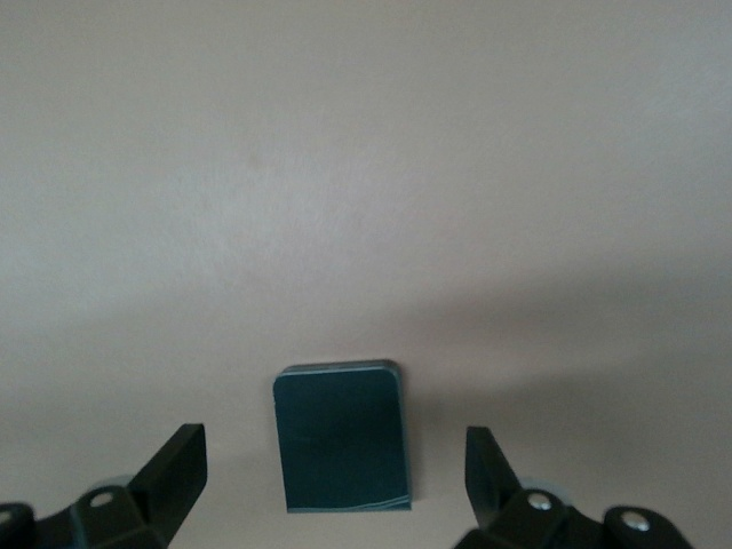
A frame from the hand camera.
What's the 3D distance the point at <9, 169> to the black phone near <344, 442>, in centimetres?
26.9 centimetres
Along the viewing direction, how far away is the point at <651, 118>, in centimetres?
23.1 centimetres
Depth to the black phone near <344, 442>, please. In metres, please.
0.245 metres
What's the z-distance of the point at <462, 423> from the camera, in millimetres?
251 millimetres
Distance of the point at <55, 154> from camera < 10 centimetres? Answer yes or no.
no
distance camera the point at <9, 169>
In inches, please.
10.9 inches
